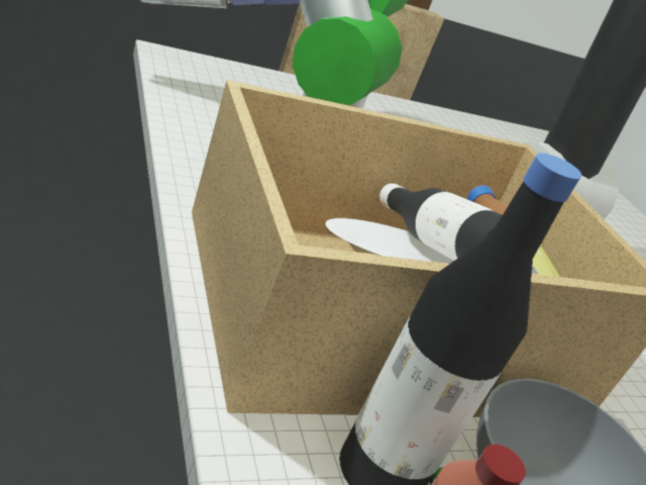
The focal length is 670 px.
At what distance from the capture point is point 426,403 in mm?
479

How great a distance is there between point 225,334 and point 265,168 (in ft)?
0.50

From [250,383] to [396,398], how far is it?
0.416 feet

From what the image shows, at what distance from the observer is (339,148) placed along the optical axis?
780 mm

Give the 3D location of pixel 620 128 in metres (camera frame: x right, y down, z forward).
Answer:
(0.380, -0.145, 0.862)

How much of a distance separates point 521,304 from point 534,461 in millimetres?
256

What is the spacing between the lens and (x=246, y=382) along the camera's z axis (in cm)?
55.0

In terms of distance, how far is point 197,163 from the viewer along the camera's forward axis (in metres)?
0.90

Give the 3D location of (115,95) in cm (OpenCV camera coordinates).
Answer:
(-72.2, -51.1, 234.8)

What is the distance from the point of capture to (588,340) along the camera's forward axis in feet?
2.08

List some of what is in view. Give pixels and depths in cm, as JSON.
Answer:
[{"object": "bottle", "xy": [455, 342], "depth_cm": 45.0}]

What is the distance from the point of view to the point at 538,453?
0.64 metres

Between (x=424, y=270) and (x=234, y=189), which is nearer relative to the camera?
(x=424, y=270)

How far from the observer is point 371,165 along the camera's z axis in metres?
0.81

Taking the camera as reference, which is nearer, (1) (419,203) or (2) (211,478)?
(2) (211,478)

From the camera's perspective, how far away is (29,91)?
85.49 inches

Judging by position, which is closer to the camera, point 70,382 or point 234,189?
point 234,189

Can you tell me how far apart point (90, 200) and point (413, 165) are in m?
1.22
